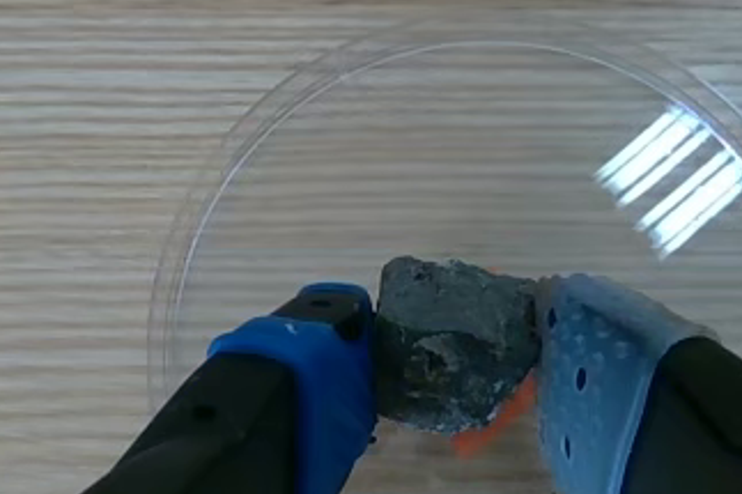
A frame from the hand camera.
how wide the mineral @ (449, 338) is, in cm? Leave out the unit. 2.5
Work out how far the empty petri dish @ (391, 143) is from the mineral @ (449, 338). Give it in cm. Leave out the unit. 3.1
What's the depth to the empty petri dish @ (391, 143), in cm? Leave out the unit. 13.8
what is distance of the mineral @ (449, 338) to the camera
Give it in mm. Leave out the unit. 136
